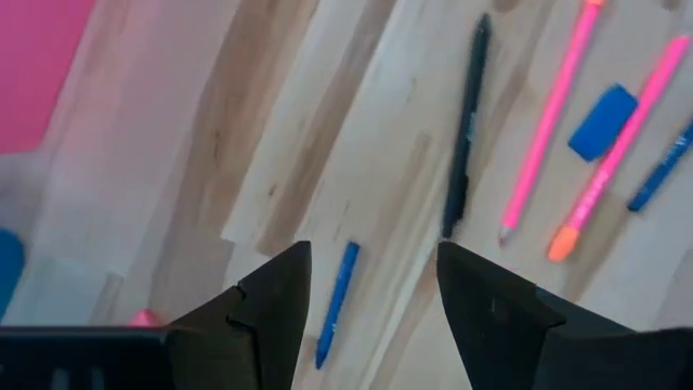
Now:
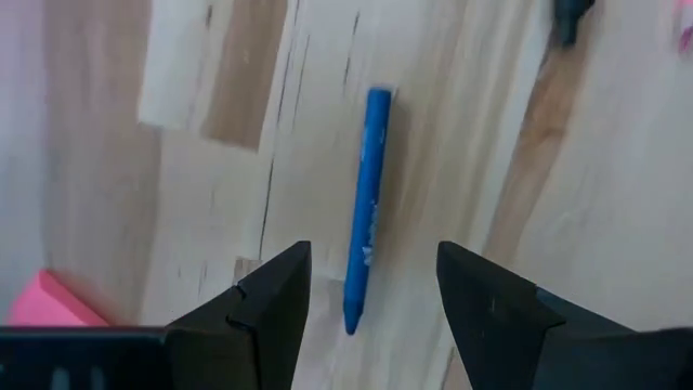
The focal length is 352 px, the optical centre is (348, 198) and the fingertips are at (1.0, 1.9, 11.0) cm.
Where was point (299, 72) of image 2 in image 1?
[313, 225]
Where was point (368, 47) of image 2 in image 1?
[351, 220]
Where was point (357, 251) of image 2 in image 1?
[329, 325]
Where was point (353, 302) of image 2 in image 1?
[322, 351]
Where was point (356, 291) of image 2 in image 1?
[325, 345]
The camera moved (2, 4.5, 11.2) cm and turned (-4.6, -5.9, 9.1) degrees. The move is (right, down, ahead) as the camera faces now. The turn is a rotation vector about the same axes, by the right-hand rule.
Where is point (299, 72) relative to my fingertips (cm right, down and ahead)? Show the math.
Match in image 1: (313, 225)
Lens distortion: small
With the camera's turn undone = (313, 225) rotated by (4.6, 5.9, -9.1) degrees = (352, 199)
Shift in y = 199 - 72 = 127 px
Pixels from centre = 199 - 198 = 1 px
Depth = (focal length * move down - pixels from centre * move ahead) / shift = (352 * 4.5 - 1 * 11.2) / 127 = (1584 - 11.2) / 127 = 1572.8 / 127 = 12.4 cm
Right of the camera = (x - centre x) * depth / focal length = (299 - 348) * 12.4 / 352 = -1.7 cm
Down from the camera = (y - centre y) * depth / focal length = (72 - 198) * 12.4 / 352 = -4.4 cm
Offset = (right, down, depth) - fingertips = (-1.7, -4.4, 12.4) - (1.0, 1.9, 11.0) = (-2.7, -6.3, 1.4) cm
Between the fingers? no
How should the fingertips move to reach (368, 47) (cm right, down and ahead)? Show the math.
Match in image 1: (351, 220)
Lens distortion: small
With the camera's turn undone = (351, 220) rotated by (4.6, 5.9, -9.1) degrees = (388, 188)
Shift in y = 188 - 47 = 141 px
Pixels from centre = 188 - 198 = -10 px
Depth = (focal length * move down - pixels from centre * move ahead) / shift = (352 * 4.5 - (-10) * 11.2) / 141 = (1584 - (-112)) / 141 = 1696 / 141 = 12.0 cm
Right of the camera = (x - centre x) * depth / focal length = (368 - 348) * 12.0 / 352 = 0.7 cm
Down from the camera = (y - centre y) * depth / focal length = (47 - 198) * 12.0 / 352 = -5.1 cm
Offset = (right, down, depth) - fingertips = (0.7, -5.1, 12.0) - (1.0, 1.9, 11.0) = (-0.3, -7.0, 1.0) cm
Between the fingers? no
